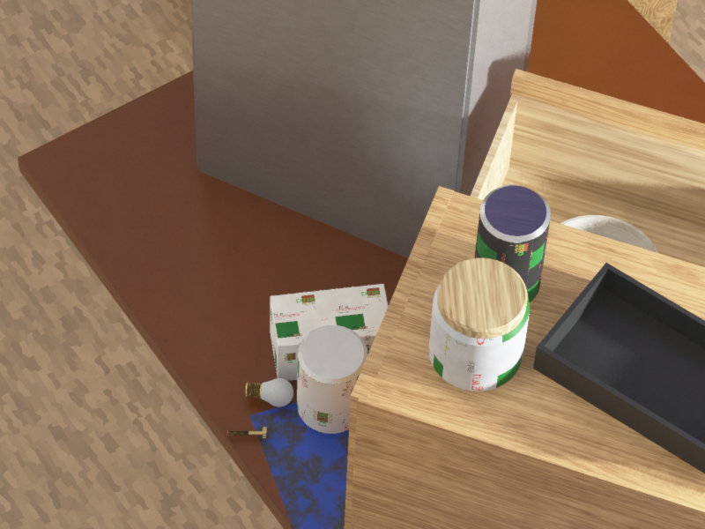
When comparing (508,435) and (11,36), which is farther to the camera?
(11,36)

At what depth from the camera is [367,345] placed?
9.175 feet

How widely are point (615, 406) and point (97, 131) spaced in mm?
873

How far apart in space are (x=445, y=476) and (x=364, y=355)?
0.927 feet

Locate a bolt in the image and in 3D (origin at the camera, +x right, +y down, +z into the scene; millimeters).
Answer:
[250, 433], at (-110, 182, 2783)

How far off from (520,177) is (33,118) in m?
1.591

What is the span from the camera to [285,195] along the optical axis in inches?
116.01

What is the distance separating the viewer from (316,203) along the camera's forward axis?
2.930 meters

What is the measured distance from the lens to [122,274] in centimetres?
290.7

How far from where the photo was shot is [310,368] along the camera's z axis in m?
2.714

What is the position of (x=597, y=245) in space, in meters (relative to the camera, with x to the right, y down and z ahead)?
(0.240, -0.019, 2.528)

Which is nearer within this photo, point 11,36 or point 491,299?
point 491,299

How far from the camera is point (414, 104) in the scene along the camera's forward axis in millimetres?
2701

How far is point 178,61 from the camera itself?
4.269 m

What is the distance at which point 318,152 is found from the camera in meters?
2.850

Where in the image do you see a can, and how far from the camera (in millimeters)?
[515,232], 2385 millimeters

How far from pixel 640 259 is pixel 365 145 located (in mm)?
406

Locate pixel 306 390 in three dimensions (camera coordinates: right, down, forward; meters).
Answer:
(-0.049, 0.133, 2.741)

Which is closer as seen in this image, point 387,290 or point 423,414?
point 423,414
